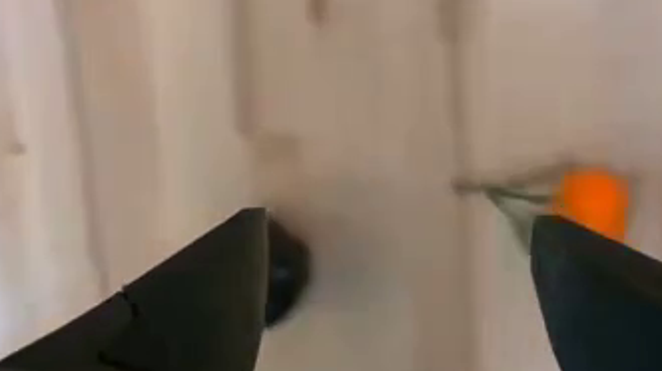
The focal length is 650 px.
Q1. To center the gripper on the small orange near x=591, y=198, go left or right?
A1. Right, as far as I can tell.

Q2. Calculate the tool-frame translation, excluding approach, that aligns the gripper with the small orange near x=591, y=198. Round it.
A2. It's 0.10 meters to the right and 0.07 meters down in the gripper's frame.

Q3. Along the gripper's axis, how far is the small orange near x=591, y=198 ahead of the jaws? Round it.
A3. Estimated 0.17 meters.

